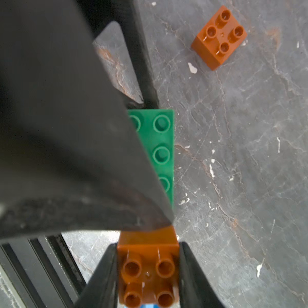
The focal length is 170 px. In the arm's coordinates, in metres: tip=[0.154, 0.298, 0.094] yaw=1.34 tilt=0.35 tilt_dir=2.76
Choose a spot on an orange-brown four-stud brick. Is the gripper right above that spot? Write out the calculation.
Orange-brown four-stud brick: at (148, 266)
Where the gripper would land: (148, 251)
Gap right in the image ≈ 0.000 m
Gap up in the image ≈ 0.002 m
Image right, in the arm's axes = (cos(yaw), sin(yaw)) = (cos(1.34), sin(1.34)) = (0.229, 0.973)
Image up, in the arm's axes = (-sin(yaw), cos(yaw)) = (-0.973, 0.229)
Move = gap right · image right + gap up · image up = 0.000 · (0.229, 0.973) + 0.002 · (-0.973, 0.229) = (-0.002, 0.000) m
Goal = tip + move = (0.154, 0.298) + (-0.002, 0.000) = (0.152, 0.298) m
Distance to move = √((-0.002)² + 0.000²) = 0.002 m
Lined up (within 0.02 m)? 0.002 < 0.02, so yes
